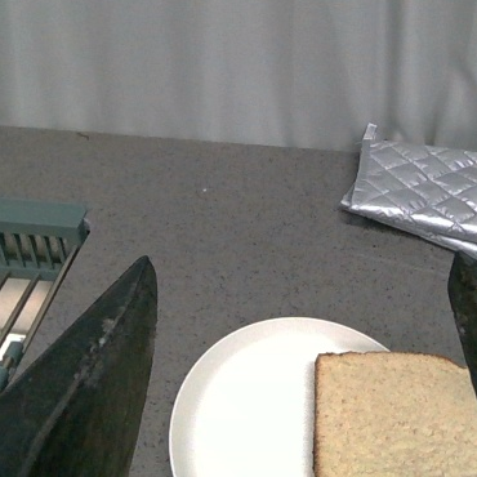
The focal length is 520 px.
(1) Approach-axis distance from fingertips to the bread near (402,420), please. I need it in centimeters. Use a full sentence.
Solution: Along the tool axis, the bread near (402,420) sits beyond the tool tip by 13.3 centimeters.
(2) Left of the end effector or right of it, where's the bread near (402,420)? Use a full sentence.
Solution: To center on the bread near (402,420), the arm must translate right.
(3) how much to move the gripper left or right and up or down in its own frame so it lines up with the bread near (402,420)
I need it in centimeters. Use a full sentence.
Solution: The alignment correction needed for the bread near (402,420) in the end effector's frame is 9.3 centimeters to the right and 24.4 centimeters down.
